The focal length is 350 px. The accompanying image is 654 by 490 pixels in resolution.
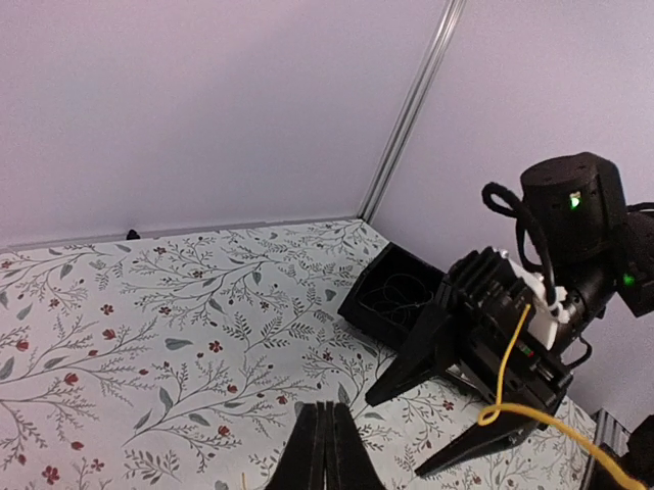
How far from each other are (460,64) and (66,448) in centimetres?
90.5

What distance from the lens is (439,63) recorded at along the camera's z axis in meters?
0.700

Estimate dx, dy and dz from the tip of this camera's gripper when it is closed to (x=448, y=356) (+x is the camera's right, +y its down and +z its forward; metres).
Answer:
(0.091, 0.034, 0.142)

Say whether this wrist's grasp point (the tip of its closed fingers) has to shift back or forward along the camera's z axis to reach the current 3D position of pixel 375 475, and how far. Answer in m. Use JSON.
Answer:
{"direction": "back", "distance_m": 0.035}

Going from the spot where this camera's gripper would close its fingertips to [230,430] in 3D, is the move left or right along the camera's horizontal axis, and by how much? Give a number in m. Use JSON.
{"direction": "left", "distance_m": 0.092}

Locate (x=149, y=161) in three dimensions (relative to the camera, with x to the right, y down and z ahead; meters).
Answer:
(-0.262, -0.118, 0.472)

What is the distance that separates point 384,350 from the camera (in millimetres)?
477

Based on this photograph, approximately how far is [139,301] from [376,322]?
315mm

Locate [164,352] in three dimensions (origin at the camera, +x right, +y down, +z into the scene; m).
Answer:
(-0.178, 0.125, 0.347)

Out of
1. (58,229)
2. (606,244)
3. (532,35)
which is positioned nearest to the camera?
(606,244)

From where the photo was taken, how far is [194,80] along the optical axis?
1.450ft

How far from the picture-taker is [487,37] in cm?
60.8

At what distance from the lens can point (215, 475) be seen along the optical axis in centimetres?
25.4

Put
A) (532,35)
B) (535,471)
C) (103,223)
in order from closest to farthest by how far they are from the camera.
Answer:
(535,471) < (103,223) < (532,35)

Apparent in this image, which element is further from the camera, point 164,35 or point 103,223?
point 103,223

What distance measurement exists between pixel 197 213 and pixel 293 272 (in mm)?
200

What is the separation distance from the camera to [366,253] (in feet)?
2.301

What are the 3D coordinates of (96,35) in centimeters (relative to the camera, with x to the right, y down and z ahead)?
(-28.2, -25.4, 31.7)

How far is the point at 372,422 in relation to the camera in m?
0.363

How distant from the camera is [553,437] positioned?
406 millimetres

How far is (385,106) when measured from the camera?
72.1cm

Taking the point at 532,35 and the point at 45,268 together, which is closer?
the point at 45,268

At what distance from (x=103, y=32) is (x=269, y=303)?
43.2cm

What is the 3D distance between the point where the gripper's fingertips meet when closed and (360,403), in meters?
0.325

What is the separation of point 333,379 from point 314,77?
48.6 centimetres

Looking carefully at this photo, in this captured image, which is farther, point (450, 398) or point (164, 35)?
point (450, 398)

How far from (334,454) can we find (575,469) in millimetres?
566
